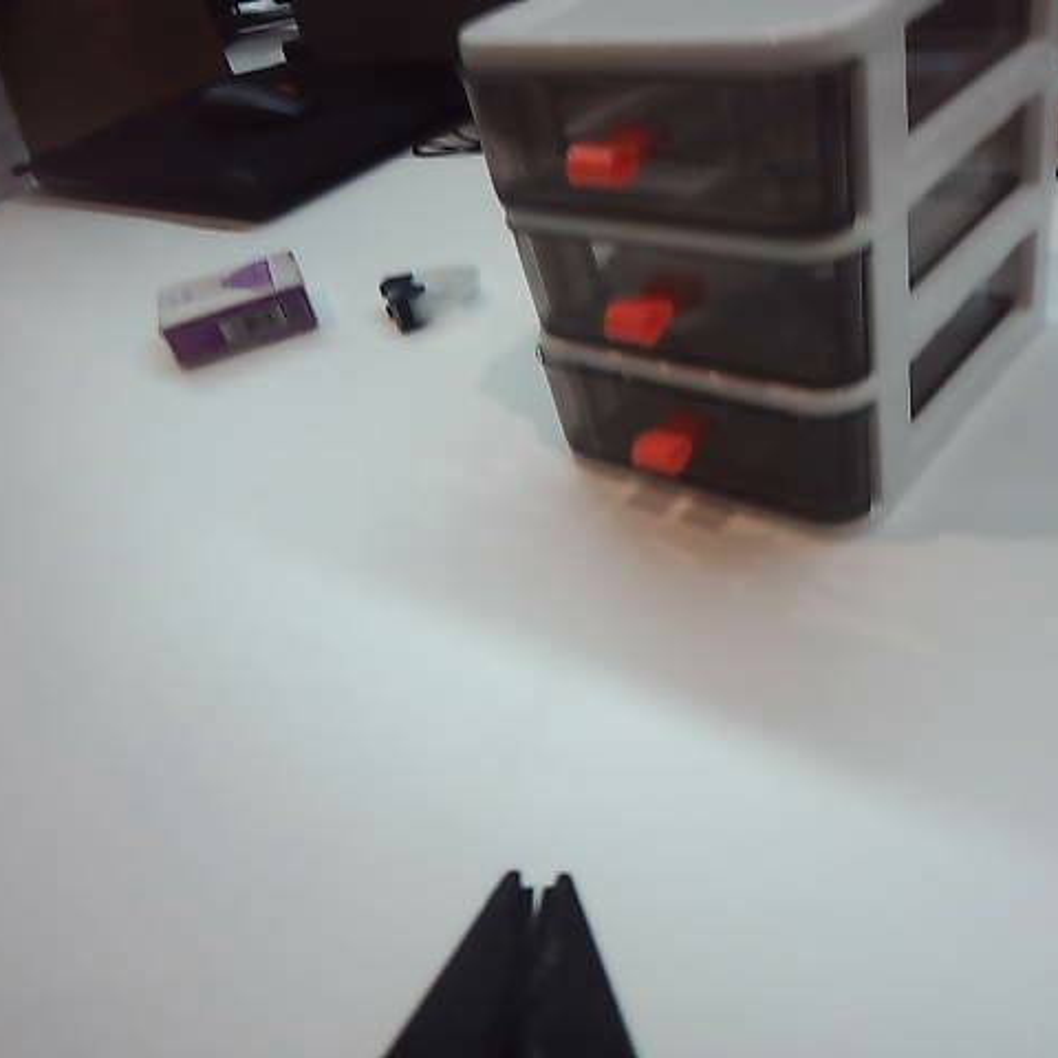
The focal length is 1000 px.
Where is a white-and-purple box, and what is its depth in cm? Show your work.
Pixel: (252, 307)
Endpoints: (162, 334), (302, 288)
Apparent size = √((302 − 162)² + (334 − 288)²) = 147 px
Real size ≈ 7.2 cm
Distance from the camera = focal length × real size ÷ apparent size = 1000 × 7.2 ÷ 147 = 49.0 cm
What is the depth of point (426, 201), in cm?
66.9
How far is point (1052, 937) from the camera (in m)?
0.209
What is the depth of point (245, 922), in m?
0.249
